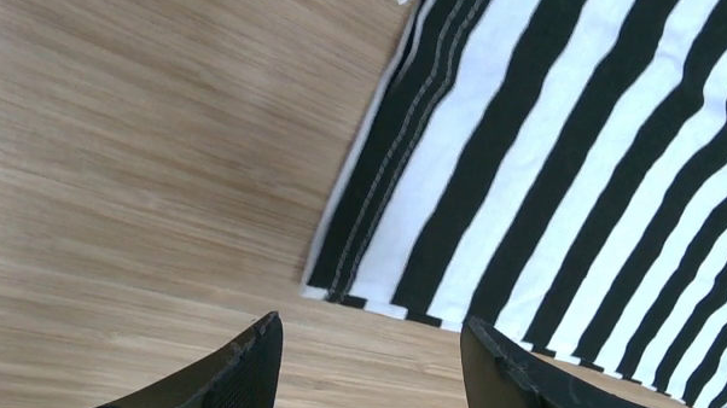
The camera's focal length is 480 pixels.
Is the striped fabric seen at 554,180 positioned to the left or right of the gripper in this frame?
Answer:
I'd say right.
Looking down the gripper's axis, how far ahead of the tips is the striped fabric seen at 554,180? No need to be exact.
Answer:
Roughly 7 cm ahead of the tips.
